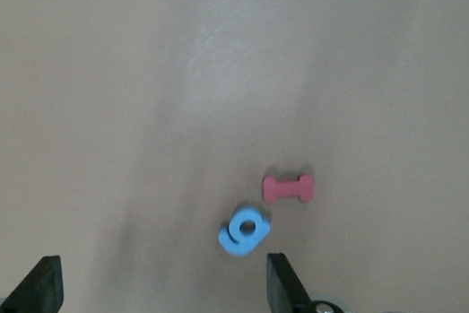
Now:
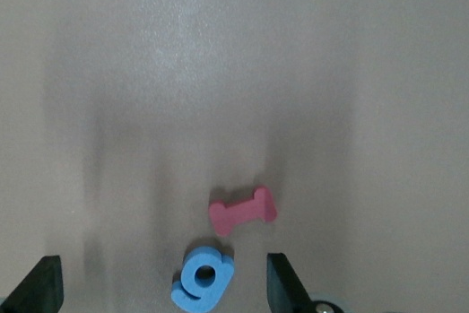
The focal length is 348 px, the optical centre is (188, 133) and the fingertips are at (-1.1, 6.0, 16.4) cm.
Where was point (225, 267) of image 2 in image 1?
[263, 225]
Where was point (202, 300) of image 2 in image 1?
[241, 246]
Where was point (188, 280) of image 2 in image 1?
[234, 229]
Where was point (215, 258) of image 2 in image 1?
[258, 217]
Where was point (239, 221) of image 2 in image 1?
[283, 194]
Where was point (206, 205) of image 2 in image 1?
[261, 178]
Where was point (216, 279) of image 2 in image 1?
[255, 232]
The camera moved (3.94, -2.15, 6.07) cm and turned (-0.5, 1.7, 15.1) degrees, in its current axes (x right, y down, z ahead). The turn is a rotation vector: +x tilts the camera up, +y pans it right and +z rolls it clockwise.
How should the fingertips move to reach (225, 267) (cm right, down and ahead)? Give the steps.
In image 1: (263, 225)
Lens distortion: small
Corrected for the turn = (263, 225) rotated by (0.5, -1.7, -15.1) degrees = (273, 200)
Shift in y = 200 - 267 = -67 px
Pixels from centre = 200 - 133 = 67 px
Depth = (focal length × move down - pixels from centre × move ahead) / shift = (348 × (-2.15) - 67 × 6.07) / (-67) = (-748.2 - 406.69) / (-67) = -1154.89 / (-67) = 17.2 cm
Right of the camera = (x - centre x) × depth / focal length = (225 - 188) × 17.2 / 348 = 1.8 cm
Down from the camera = (y - centre y) × depth / focal length = (267 - 133) × 17.2 / 348 = 6.6 cm
From the fingertips = (right, down, depth) - fingertips = (1.8, 6.6, 17.2) - (-1.1, 6.0, 16.4) = (2.9, 0.6, 0.8) cm
Is that point where the fingertips would close? maybe
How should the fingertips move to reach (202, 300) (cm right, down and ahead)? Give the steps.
In image 1: (241, 246)
Lens distortion: small
Corrected for the turn = (241, 246) rotated by (0.5, -1.7, -15.1) degrees = (257, 226)
Shift in y = 226 - 300 = -74 px
Pixels from centre = 226 - 133 = 93 px
Depth = (focal length × move down - pixels from centre × move ahead) / shift = (348 × (-2.15) - 93 × 6.07) / (-74) = (-748.2 - 564.51) / (-74) = -1312.71 / (-74) = 17.7 cm
Right of the camera = (x - centre x) × depth / focal length = (202 - 188) × 17.7 / 348 = 0.7 cm
Down from the camera = (y - centre y) × depth / focal length = (300 - 133) × 17.7 / 348 = 8.5 cm
From the fingertips = (right, down, depth) - fingertips = (0.7, 8.5, 17.7) - (-1.1, 6.0, 16.4) = (1.8, 2.5, 1.3) cm
Is that point where the fingertips would close? no
